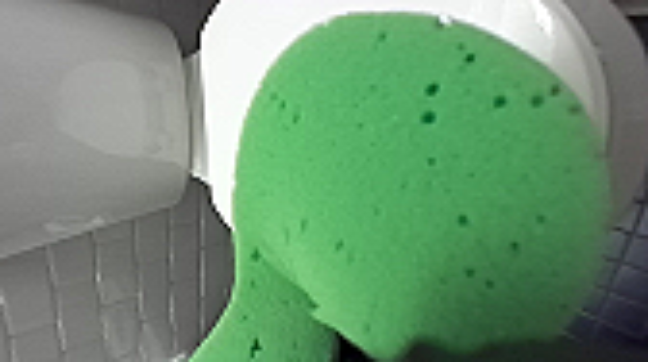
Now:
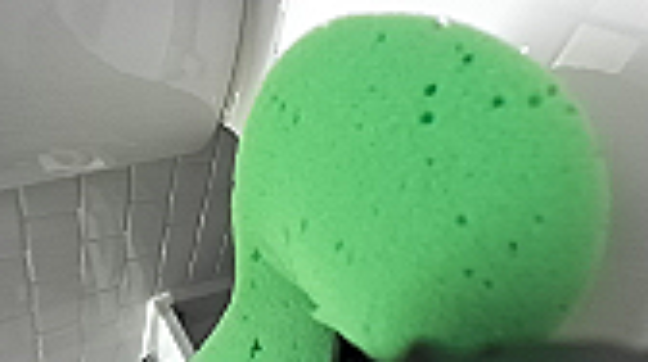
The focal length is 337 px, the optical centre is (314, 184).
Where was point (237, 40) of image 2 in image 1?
[190, 115]
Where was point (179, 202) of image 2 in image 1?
[178, 261]
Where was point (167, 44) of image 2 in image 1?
[144, 125]
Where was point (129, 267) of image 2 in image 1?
[144, 329]
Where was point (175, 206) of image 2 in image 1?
[175, 264]
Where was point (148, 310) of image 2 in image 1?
out of view
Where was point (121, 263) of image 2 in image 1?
[136, 326]
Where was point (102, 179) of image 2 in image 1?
[113, 247]
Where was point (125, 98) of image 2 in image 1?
[121, 165]
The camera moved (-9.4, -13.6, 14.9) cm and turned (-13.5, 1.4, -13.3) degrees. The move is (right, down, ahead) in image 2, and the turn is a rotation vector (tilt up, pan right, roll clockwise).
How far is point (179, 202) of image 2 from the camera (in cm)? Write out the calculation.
In image 1: (178, 261)
Lens distortion: small
Corrected for the turn = (178, 261) rotated by (13.5, -1.4, 13.3) degrees = (166, 147)
Shift in y = 147 − 202 = -55 px
Pixels from centre = 147 − 184 = -37 px
Depth = (focal length × move down − pixels from centre × move ahead) ÷ shift = (337 × (-13.6) − (-37) × 14.9) ÷ (-55) = (-4583.2 − (-551.3)) ÷ (-55) = -4031.9 ÷ (-55) = 73.3 cm
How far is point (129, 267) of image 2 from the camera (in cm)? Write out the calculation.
In image 1: (144, 329)
Lens distortion: small
Corrected for the turn = (144, 329) rotated by (13.5, -1.4, 13.3) degrees = (125, 203)
Shift in y = 203 − 267 = -64 px
Pixels from centre = 203 − 184 = 19 px
Depth = (focal length × move down − pixels from centre × move ahead) ÷ shift = (337 × (-13.6) − 19 × 14.9) ÷ (-64) = (-4583.2 − 283.1) ÷ (-64) = -4866.3 ÷ (-64) = 76.0 cm
